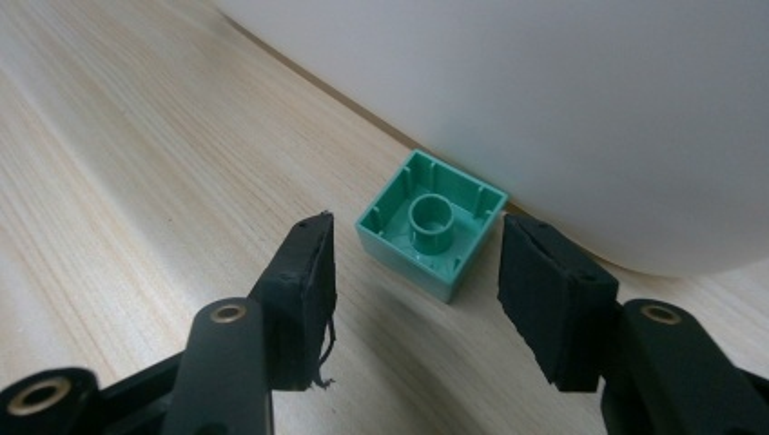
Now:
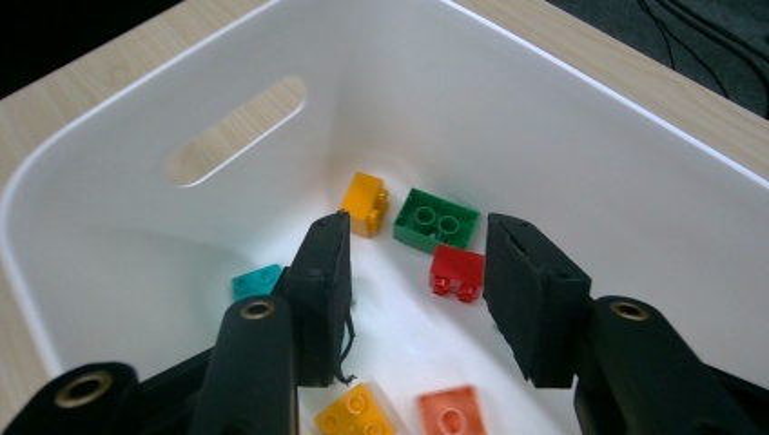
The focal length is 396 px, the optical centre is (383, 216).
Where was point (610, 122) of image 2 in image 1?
out of view
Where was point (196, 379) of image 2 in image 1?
on the gripper
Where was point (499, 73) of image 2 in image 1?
out of view
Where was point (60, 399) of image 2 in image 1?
on the gripper
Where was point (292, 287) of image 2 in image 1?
on the gripper
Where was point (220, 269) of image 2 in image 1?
out of view
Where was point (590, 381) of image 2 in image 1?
on the gripper
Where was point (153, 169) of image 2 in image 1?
out of view
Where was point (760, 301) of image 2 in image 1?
out of view
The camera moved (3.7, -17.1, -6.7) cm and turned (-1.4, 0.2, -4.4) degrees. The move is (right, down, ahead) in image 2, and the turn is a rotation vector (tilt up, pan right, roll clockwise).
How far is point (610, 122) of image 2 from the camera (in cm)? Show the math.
Same point in image 1: out of view, so can't triangulate
Estimated depth ≈ 14.3 cm
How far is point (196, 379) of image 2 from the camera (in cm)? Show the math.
Same point in image 1: it moves with the camera, so can't triangulate
Estimated depth ≈ 6.4 cm
